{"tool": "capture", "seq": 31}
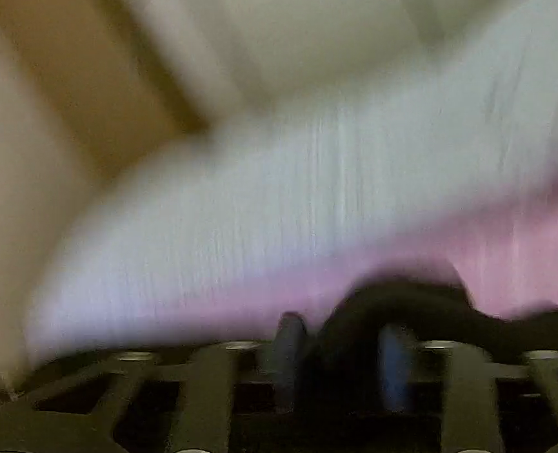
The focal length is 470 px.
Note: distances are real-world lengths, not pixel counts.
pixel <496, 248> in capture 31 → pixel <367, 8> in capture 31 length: 5.3 ft
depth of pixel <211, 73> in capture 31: 7.3 ft
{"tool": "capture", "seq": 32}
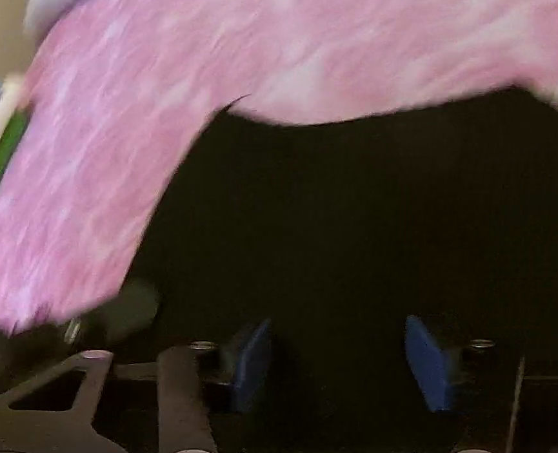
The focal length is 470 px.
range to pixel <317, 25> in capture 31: 6.8 ft
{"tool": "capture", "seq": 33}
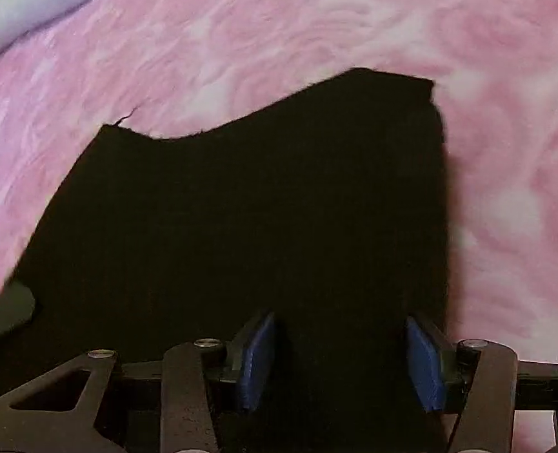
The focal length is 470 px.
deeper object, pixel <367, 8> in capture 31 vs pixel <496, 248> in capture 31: pixel <367, 8> in capture 31
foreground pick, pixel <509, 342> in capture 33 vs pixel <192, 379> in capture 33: pixel <192, 379> in capture 33
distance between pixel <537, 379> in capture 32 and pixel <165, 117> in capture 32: 1.4 ft
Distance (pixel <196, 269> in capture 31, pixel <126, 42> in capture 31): 5.3 ft
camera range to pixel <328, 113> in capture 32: 1.1 ft
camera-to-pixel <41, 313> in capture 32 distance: 1.5 ft
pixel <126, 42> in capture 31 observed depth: 7.1 ft
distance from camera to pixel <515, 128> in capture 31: 2.4 ft
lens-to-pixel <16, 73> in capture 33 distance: 2.6 ft
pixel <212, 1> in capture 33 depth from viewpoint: 1.6 ft
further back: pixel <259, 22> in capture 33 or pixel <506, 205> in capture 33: pixel <259, 22> in capture 33
